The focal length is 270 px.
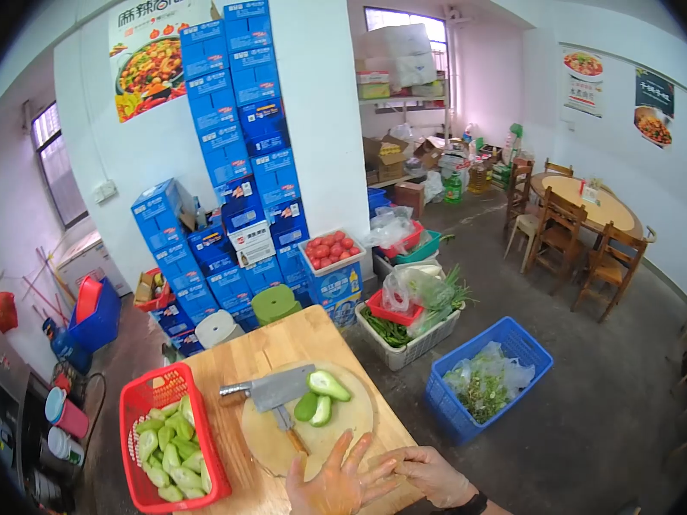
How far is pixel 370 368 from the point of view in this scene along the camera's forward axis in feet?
4.794

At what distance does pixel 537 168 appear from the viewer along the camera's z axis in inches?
86.27

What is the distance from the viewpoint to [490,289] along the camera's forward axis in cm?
206.3

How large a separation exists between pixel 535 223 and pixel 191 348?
102.85 inches

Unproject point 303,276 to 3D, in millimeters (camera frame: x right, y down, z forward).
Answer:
(-233, 112, 1549)

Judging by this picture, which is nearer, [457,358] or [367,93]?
[457,358]

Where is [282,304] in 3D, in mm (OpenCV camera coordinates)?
(-317, 242, 1324)

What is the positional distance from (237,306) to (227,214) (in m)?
0.518

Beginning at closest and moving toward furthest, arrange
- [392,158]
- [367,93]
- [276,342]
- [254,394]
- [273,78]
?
[254,394], [276,342], [273,78], [367,93], [392,158]

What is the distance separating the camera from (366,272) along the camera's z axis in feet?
6.158

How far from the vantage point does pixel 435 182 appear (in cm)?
273.8

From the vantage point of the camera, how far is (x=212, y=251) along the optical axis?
3.877ft

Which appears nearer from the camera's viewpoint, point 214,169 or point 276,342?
point 276,342

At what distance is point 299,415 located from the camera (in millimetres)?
579

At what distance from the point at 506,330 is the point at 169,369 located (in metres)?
1.570

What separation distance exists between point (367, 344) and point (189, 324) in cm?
105.0

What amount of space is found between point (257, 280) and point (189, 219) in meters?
0.500

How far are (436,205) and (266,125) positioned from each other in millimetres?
2185

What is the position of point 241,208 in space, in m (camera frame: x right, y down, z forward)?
(-0.485, -0.234, 1.171)

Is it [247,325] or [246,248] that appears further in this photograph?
[247,325]

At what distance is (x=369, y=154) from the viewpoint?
2.492 metres

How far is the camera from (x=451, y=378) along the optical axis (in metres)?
1.191

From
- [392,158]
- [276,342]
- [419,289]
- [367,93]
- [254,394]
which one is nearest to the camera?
[254,394]
